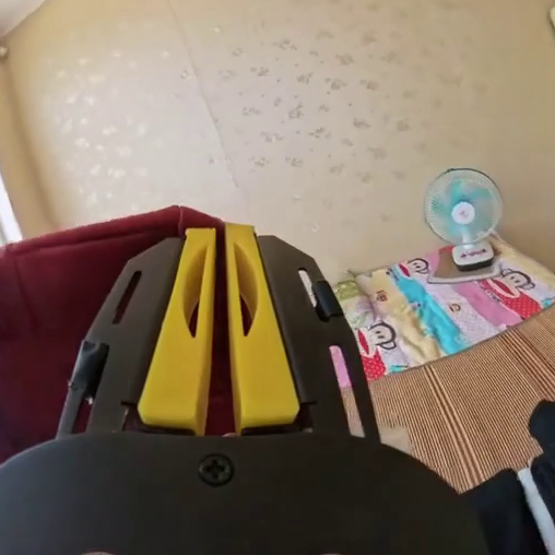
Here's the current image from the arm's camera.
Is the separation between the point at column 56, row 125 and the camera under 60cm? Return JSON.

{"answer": false}

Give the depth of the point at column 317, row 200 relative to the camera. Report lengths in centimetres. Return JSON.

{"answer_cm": 155.9}

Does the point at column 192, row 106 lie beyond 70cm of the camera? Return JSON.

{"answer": true}

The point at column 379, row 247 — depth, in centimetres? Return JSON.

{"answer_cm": 162.3}

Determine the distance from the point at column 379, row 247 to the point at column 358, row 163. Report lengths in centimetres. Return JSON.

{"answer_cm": 45.7}

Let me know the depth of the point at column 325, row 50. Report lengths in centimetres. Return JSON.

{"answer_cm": 125.8}

